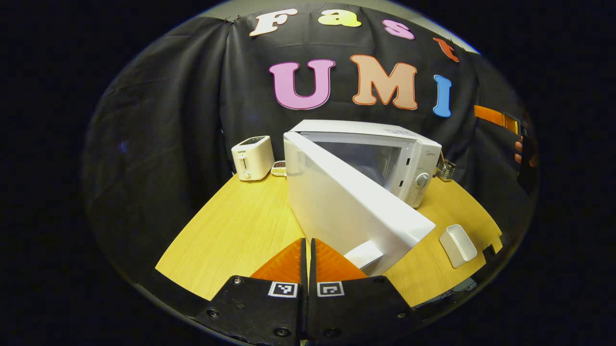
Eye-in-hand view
Comparing how far the spot at pixel (373,91) and the spot at pixel (217,117) are from the camera, the nearer is the spot at pixel (373,91).
The estimated depth of the spot at pixel (299,155) from the camera is 10.6 inches.
Relative to the camera, the spot at pixel (333,117) sits at a depth of 25.5 inches.
The scene depth at the spot at pixel (330,72) is 20.8 inches.
The scene depth at the spot at pixel (207,273) is 8.6 inches.
The spot at pixel (379,162) has a depth from the camera of 18.9 inches.
